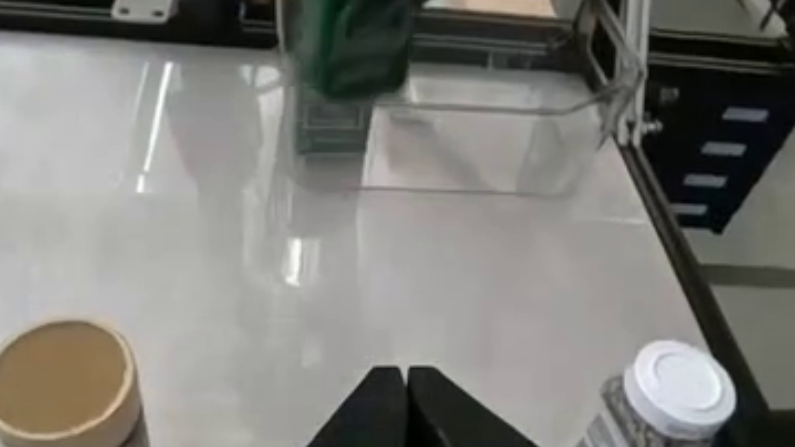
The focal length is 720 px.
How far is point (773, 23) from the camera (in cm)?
279.4
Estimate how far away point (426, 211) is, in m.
0.536
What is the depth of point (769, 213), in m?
1.977
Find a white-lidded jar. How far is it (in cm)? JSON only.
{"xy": [661, 417], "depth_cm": 30.3}
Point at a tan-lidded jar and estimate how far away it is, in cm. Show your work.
Location: (60, 386)
Edges: (1, 443), (143, 420)
Span in the image = √((143 - 1)² + (443 - 420)²) = 144 px
Actual span ≈ 5.4 cm
Distance from the camera = focal length × actual span / span in the image = 720 × 5.4 / 144 = 27.0 cm
